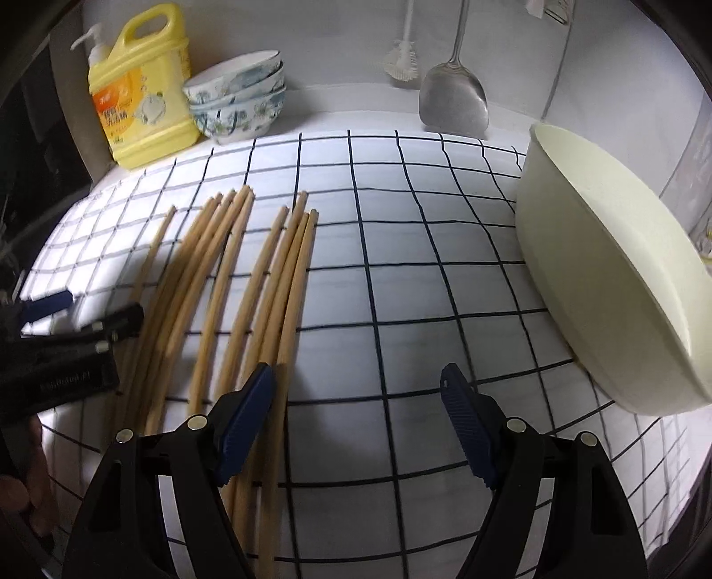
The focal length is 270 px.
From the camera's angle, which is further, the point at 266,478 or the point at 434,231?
the point at 434,231

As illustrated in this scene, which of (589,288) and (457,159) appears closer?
(589,288)

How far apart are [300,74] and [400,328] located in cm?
35.8

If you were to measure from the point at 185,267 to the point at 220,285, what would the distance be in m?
0.037

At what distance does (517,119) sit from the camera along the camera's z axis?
1.063ft

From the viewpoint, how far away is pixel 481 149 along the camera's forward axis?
236mm

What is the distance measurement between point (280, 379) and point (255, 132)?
0.271 meters

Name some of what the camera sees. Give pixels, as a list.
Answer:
- cream round basin [614, 276]

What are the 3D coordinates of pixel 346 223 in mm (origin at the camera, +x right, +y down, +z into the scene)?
(-7, -54, 182)

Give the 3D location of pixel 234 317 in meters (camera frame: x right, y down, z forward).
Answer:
(-0.068, 0.008, 0.141)

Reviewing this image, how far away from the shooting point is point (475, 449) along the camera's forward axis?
0.242 ft

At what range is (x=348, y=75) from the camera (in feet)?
0.904

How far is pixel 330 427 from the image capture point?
0.374ft

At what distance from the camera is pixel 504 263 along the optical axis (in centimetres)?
17.1

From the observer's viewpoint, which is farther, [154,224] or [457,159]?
[457,159]

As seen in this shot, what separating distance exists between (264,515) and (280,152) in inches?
10.63

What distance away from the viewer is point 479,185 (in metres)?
0.221

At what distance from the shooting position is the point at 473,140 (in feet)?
0.778
